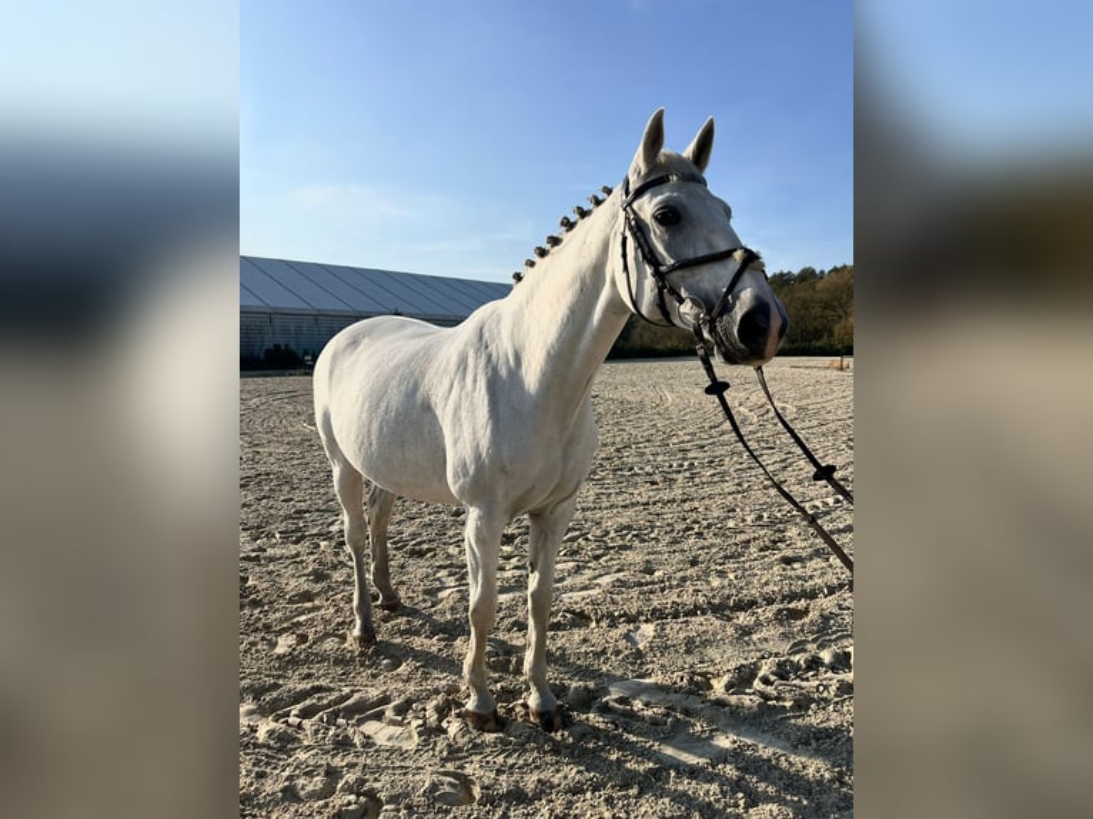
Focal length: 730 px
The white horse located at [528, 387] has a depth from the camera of 2.432 m.
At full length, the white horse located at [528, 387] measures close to 2.150 m.
